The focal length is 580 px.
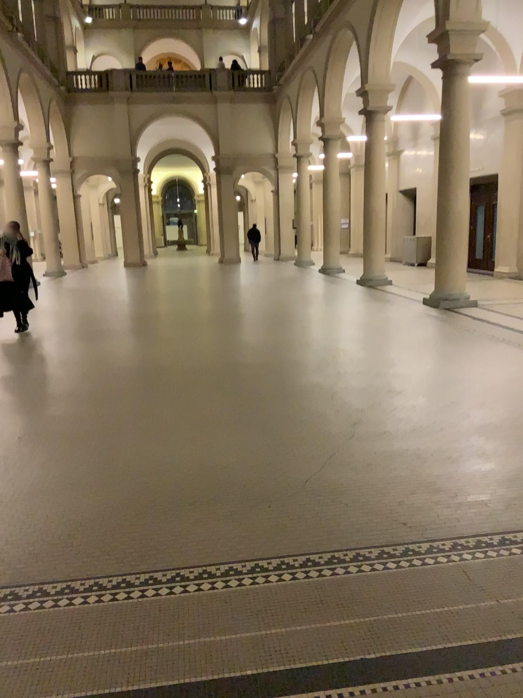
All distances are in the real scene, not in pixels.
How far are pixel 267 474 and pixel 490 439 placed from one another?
1.65m

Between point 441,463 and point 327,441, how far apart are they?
0.83 metres

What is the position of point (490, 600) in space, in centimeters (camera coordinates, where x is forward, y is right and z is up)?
(241, 96, -108)

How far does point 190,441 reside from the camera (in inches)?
168

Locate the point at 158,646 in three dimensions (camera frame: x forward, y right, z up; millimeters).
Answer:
(2219, -393, -1168)

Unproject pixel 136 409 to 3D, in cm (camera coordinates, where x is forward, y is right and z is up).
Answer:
(498, -107, -58)

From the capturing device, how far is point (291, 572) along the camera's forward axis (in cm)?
266

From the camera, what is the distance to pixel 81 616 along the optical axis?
7.87 ft

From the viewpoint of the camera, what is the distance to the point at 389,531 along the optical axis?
2.97 m

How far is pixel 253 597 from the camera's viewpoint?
249cm

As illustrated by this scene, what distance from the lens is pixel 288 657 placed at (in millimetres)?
2141

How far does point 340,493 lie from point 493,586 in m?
1.07

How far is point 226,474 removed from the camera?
12.3ft

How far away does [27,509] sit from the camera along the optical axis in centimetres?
332

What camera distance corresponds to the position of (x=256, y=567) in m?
2.71

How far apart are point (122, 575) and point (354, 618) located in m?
1.07

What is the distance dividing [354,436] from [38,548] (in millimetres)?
2300
